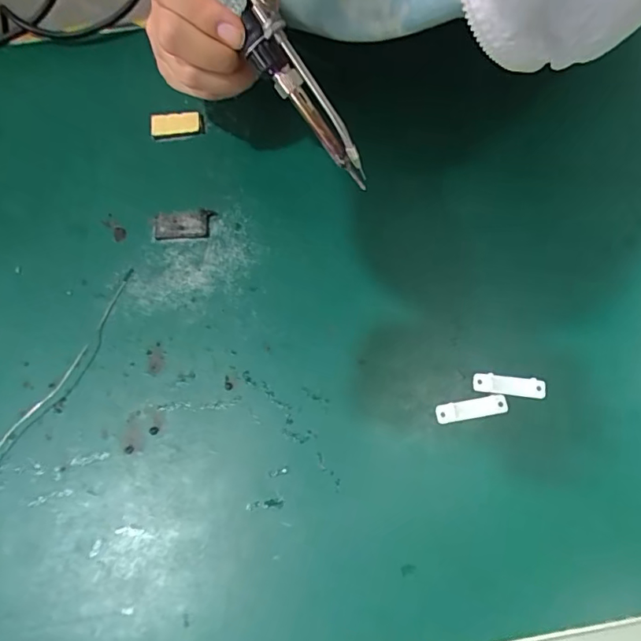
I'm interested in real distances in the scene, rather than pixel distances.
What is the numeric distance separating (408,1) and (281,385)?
8.04 inches

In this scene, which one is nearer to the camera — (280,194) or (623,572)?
(623,572)

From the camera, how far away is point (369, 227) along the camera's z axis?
294 millimetres

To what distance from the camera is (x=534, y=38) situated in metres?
0.23

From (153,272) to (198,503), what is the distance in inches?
5.17

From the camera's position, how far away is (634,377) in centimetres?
27.1

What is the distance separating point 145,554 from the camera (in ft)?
0.81

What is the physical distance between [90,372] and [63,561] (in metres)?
0.09

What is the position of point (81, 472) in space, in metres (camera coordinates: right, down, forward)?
(-0.123, 0.078, 0.260)

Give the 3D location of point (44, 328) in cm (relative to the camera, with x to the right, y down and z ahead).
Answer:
(-15.4, 0.5, 28.3)

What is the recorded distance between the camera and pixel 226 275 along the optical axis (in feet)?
0.96

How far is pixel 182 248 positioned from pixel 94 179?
3.00 inches

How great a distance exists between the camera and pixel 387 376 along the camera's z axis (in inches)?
10.78

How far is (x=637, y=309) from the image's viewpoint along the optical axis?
0.28m

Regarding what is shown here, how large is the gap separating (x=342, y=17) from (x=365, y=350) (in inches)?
7.38

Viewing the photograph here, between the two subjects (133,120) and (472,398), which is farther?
(133,120)

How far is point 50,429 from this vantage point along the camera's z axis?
0.27 m

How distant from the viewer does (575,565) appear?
245 mm

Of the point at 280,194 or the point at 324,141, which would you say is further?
the point at 280,194

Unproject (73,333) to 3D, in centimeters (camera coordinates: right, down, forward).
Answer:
(-13.7, 0.7, 28.1)

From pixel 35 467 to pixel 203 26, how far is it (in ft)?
0.75
